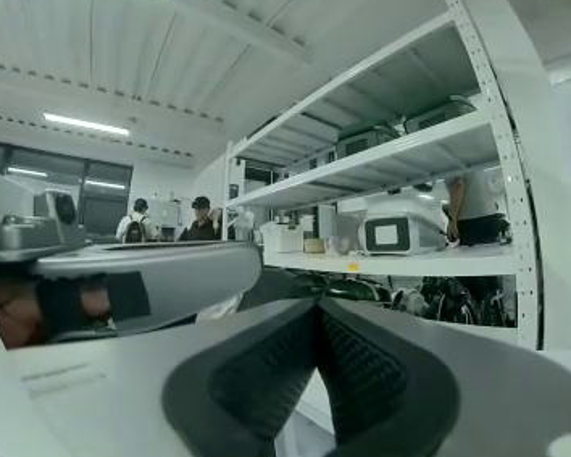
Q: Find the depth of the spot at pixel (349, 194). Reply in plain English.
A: Relative to the camera, the spot at pixel (349, 194) sits at a depth of 163 cm.
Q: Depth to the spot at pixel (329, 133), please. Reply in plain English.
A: The z-distance from the camera to the spot at pixel (329, 133) is 155 cm.
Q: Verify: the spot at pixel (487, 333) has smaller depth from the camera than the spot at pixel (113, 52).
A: Yes
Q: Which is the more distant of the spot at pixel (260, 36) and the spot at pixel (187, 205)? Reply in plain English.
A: Comparing how far the spot at pixel (260, 36) and the spot at pixel (187, 205) are from the camera, the farther is the spot at pixel (187, 205).
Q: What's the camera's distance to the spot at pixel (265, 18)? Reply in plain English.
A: The image puts the spot at pixel (265, 18) at a depth of 156 cm.
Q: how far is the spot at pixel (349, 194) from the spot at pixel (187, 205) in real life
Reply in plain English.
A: Taking depth into account, the spot at pixel (187, 205) and the spot at pixel (349, 194) are 392 cm apart.
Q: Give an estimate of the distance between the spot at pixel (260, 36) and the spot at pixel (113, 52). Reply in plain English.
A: The Euclidean distance from the spot at pixel (260, 36) to the spot at pixel (113, 52) measures 160 cm.
